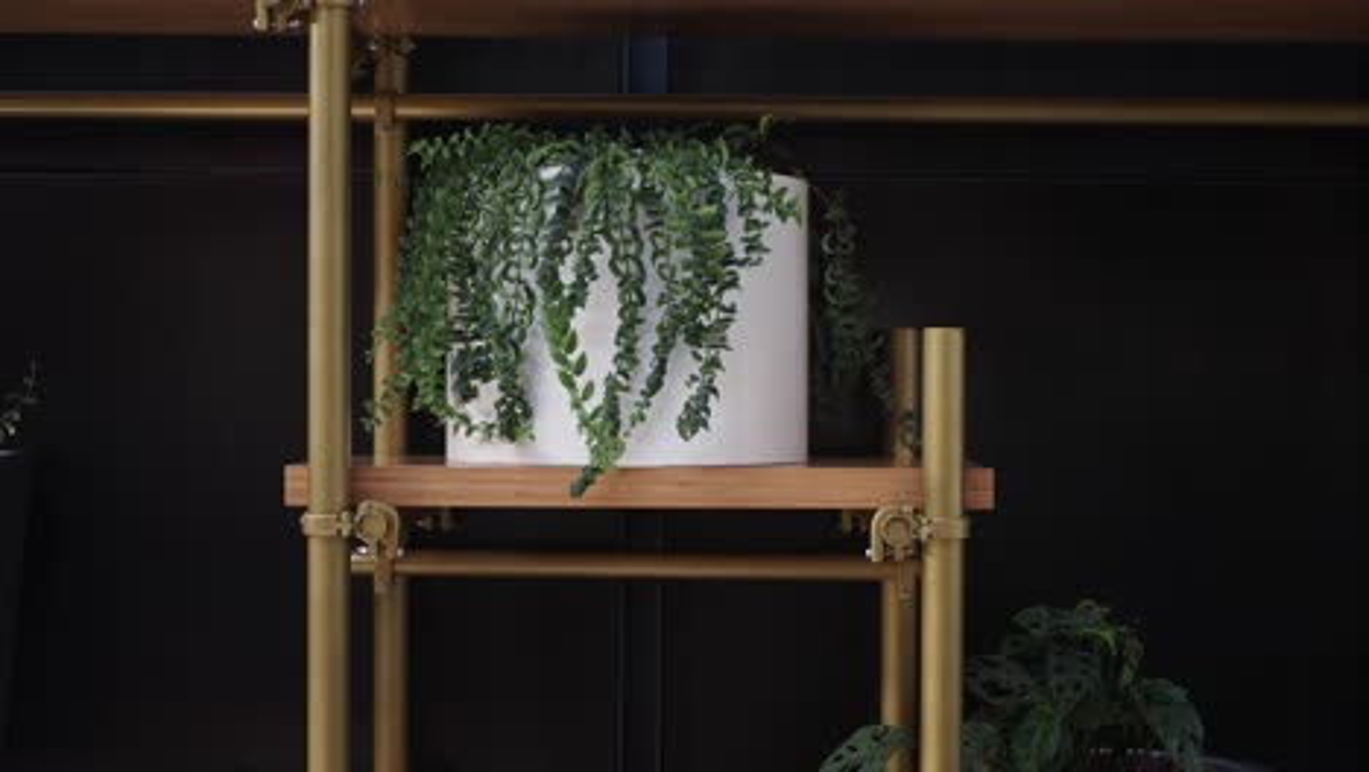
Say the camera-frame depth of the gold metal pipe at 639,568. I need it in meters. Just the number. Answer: 2.48
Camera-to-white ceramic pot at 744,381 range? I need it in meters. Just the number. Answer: 2.22
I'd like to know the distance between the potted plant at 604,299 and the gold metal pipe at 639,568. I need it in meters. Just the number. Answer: 0.39
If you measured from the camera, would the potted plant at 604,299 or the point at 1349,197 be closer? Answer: potted plant at 604,299
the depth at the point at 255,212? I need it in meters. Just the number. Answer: 2.74
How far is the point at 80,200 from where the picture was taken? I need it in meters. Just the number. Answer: 2.74
